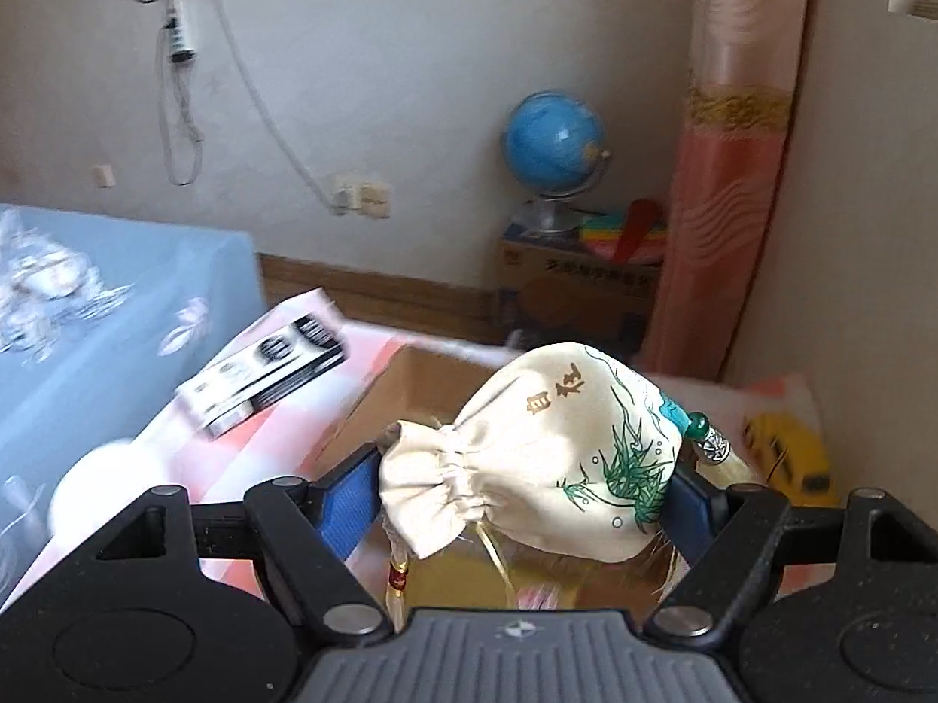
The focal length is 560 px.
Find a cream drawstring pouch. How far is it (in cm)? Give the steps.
Position in the image: (561, 454)
Endpoints: (391, 448), (676, 455)
Span in the image = sqrt((676 - 391)^2 + (455 - 448)^2) = 285 px
Real span ≈ 6.7 cm
Depth = focal length * real span / span in the image = 560 * 6.7 / 285 = 13.2 cm
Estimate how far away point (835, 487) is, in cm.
38.9
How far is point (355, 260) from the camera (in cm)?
151.7
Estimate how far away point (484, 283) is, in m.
1.455
